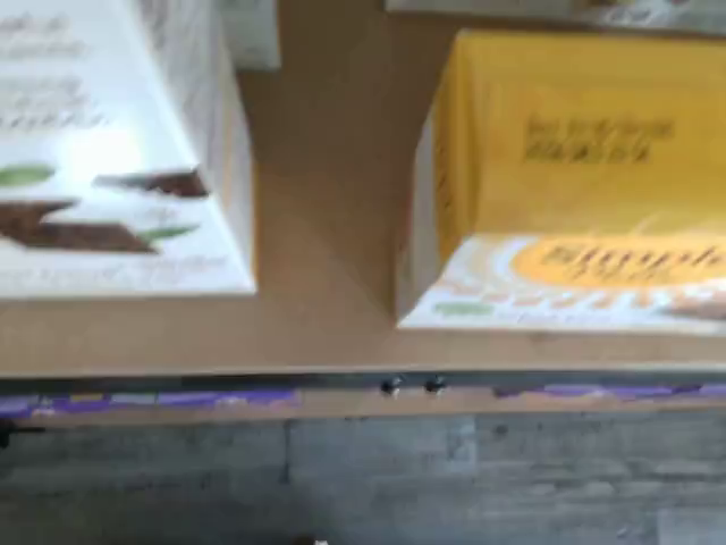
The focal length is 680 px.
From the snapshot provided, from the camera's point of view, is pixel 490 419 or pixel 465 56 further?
pixel 490 419

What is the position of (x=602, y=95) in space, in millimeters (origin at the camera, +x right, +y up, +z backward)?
(46, 38, -138)

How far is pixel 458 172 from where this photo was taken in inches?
5.67

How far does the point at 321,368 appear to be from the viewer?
0.262 meters

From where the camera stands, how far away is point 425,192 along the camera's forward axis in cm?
18.7

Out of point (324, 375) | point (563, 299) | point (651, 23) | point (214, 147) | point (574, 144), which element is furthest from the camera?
point (651, 23)

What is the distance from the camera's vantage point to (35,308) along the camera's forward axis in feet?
0.845

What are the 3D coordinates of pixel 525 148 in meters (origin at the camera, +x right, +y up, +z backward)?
(0.030, 0.027, -0.136)

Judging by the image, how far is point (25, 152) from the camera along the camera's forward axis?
125 millimetres

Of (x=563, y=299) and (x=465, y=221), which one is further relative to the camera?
(x=563, y=299)

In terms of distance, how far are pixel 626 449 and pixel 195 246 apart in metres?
0.918

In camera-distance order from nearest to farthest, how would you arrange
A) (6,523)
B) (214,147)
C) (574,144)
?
(574,144) → (214,147) → (6,523)

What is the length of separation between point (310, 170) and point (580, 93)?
153 millimetres

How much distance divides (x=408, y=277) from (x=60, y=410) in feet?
1.920

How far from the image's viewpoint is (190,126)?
0.128 metres

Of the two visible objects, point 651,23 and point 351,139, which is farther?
point 651,23

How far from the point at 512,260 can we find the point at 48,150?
9.8 centimetres

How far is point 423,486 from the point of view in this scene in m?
0.947

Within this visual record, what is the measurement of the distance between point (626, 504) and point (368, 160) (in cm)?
84.9

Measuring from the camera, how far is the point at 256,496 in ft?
3.053

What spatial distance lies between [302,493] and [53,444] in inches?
13.44

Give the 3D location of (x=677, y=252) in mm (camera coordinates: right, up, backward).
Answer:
(67, 7, -150)

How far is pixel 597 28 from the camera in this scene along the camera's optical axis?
11.90 inches
